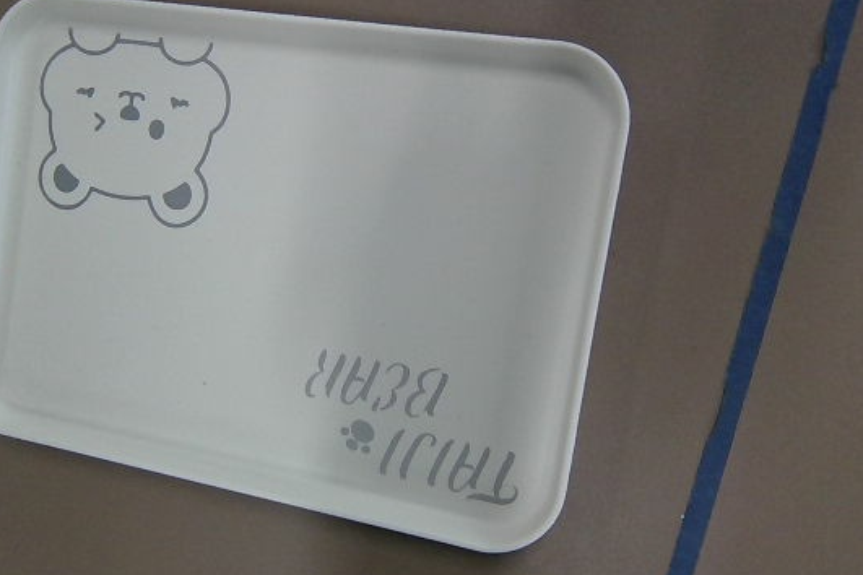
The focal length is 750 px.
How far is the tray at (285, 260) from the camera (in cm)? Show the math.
Actual size ≈ 22.4 cm
Opposite edges: (242, 490), (320, 19)
Size in the image = √((320 - 242)² + (490 - 19)²) = 477 px
Distance = focal length × actual size / size in the image = 750 × 22.4 / 477 = 35.2 cm
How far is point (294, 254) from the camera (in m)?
0.354
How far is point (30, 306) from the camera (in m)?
0.385
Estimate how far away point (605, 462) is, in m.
0.328
